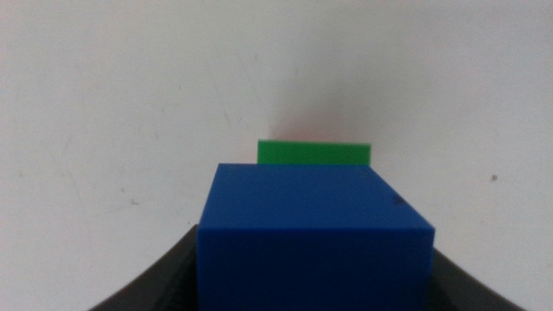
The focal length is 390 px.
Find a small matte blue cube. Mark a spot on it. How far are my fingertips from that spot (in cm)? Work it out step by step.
Where the fingertips would meet: pixel (298, 258), depth ≈ 11.9 cm
Small matte blue cube: pixel (315, 240), depth ≈ 10.1 cm
Forward = object depth - fingertip depth = 10.1 - 11.9 = -1.8 cm
Right of the fingertips ≈ 0.3 cm
Down from the fingertips ≈ -0.9 cm
Total distance = √(forward² + right² + down²) = √((-1.8)² + 0.3² + (-0.9)²) = 2.0 cm
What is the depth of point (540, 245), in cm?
27.0
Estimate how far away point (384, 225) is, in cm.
10.3
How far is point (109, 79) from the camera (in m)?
0.273
